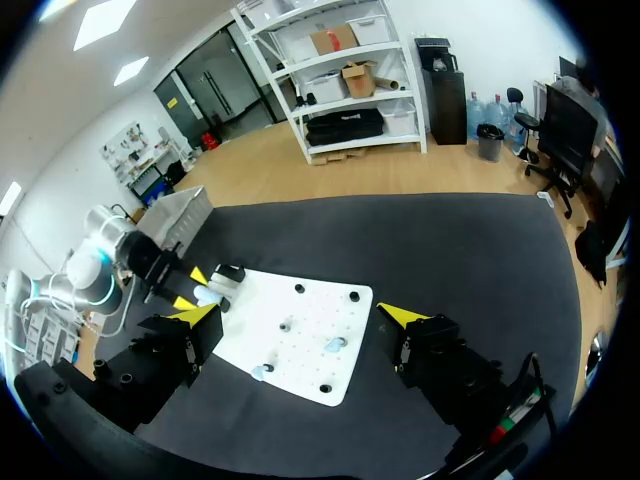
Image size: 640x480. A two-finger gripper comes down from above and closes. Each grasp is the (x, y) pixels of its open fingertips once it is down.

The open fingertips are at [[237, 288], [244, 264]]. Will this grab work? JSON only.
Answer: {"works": true}

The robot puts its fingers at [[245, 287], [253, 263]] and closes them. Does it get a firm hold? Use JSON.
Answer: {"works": false, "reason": "slips"}

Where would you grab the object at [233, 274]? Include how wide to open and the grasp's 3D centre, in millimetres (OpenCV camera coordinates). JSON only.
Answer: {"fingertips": [[227, 284], [237, 265]], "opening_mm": 41, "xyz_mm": [-133, 74, 361]}

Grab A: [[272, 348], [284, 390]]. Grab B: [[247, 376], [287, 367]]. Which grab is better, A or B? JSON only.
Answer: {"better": "B", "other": "slips"}

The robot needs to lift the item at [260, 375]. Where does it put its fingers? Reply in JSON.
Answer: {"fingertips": [[261, 353], [274, 393]]}

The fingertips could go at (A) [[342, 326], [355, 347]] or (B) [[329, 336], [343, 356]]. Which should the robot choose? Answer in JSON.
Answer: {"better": "B", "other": "slips"}

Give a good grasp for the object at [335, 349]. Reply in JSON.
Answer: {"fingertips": [[329, 334], [343, 357]]}

